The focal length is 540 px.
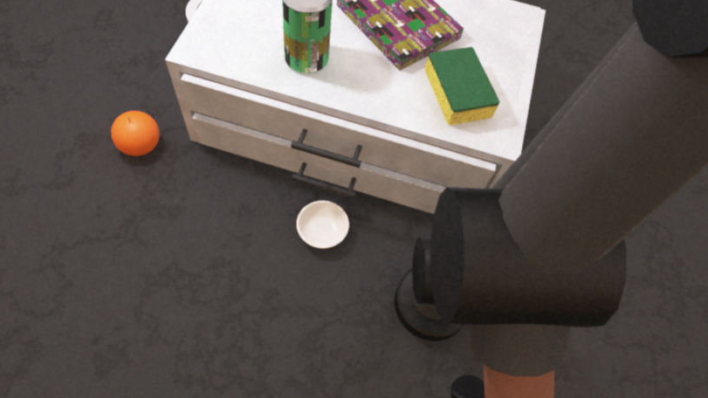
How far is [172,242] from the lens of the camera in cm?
85.3

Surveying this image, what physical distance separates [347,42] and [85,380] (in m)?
0.62

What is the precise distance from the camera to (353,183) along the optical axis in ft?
2.84

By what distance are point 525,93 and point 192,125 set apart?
53.8cm

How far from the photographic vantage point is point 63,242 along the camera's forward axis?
32.96 inches

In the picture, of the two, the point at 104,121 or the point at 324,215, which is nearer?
the point at 324,215

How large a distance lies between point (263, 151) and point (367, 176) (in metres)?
0.18

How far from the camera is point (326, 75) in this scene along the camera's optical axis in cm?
78.0

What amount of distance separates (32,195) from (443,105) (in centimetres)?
67.6

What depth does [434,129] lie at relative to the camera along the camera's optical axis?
29.52 inches

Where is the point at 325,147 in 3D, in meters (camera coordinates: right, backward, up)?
(-0.044, -0.821, 0.080)

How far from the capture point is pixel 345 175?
876 mm

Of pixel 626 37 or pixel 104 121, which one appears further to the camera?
pixel 104 121

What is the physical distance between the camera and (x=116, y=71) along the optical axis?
1006 millimetres

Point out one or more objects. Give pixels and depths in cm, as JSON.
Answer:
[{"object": "bowl", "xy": [322, 224], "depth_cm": 88.7}, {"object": "sponge", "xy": [461, 85], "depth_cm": 74.5}, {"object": "box", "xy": [399, 18], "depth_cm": 81.4}, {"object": "can", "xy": [306, 24], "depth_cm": 69.0}]

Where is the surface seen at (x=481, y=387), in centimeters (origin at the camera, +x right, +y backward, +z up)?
(10.4, -44.1, -15.3)

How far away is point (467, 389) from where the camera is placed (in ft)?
1.44

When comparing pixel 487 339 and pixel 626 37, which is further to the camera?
pixel 487 339
